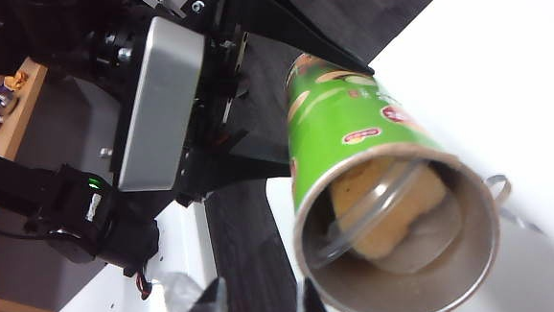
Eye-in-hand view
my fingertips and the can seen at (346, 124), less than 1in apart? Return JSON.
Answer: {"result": false}
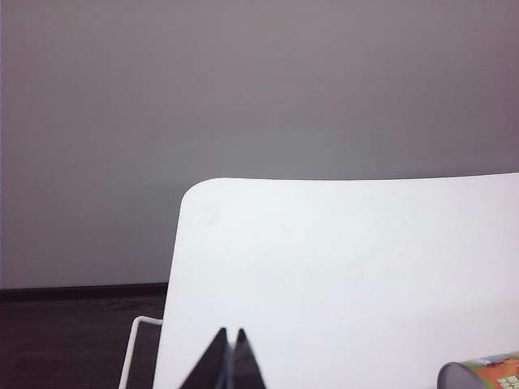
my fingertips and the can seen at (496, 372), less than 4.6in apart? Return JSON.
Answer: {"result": false}
